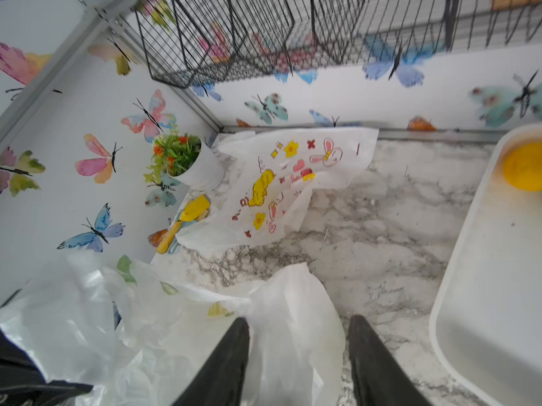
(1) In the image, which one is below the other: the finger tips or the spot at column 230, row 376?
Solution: the spot at column 230, row 376
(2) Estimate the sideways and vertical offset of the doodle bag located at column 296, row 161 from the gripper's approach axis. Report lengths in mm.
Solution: 5 to the right, 68 down
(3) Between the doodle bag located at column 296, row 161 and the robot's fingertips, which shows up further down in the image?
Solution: the robot's fingertips
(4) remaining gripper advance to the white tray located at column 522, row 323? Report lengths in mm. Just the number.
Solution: 143
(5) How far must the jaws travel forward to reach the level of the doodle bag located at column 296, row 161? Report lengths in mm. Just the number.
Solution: 442
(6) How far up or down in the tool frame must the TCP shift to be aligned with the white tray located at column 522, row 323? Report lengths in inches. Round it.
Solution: 7 down
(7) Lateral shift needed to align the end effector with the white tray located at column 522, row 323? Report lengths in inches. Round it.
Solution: 12 to the right
